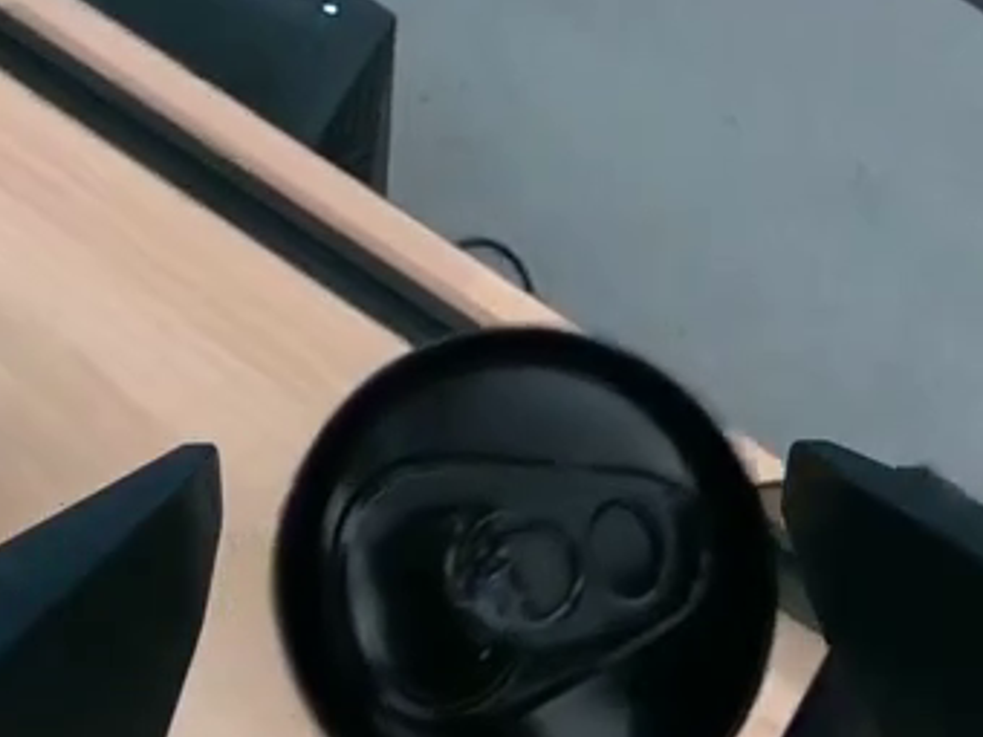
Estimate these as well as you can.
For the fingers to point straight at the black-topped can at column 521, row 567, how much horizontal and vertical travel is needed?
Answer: Right 0.1 cm and down 1.2 cm
